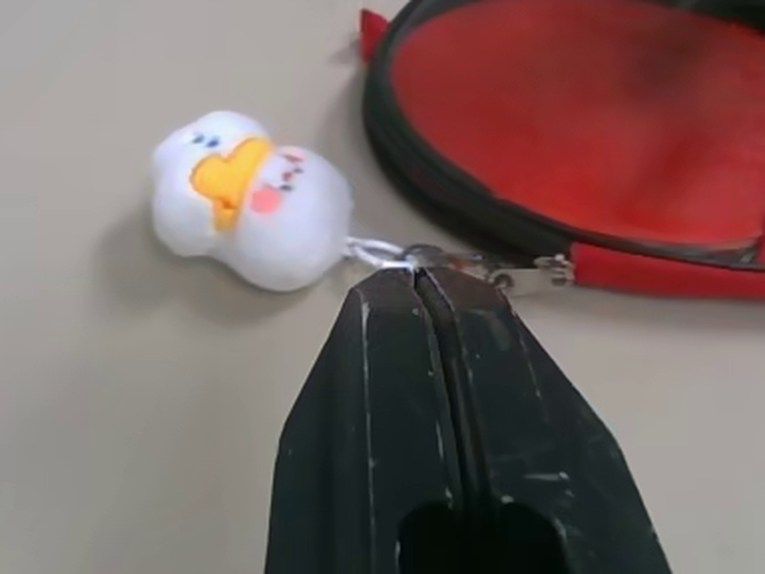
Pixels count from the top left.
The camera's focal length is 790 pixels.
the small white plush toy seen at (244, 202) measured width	4 cm.
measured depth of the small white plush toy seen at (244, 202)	23 cm.
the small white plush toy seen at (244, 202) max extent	6 cm.
